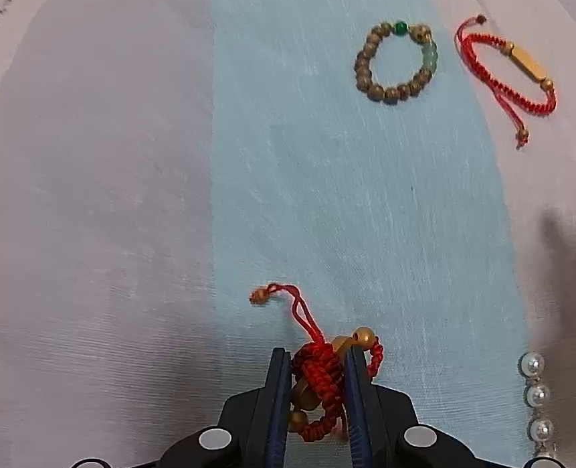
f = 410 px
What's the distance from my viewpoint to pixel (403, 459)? 68mm.
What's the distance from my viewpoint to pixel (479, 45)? 226mm.
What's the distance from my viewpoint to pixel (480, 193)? 190mm.
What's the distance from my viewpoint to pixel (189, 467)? 64mm.
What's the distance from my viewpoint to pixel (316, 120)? 202mm.
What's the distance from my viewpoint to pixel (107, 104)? 207mm.
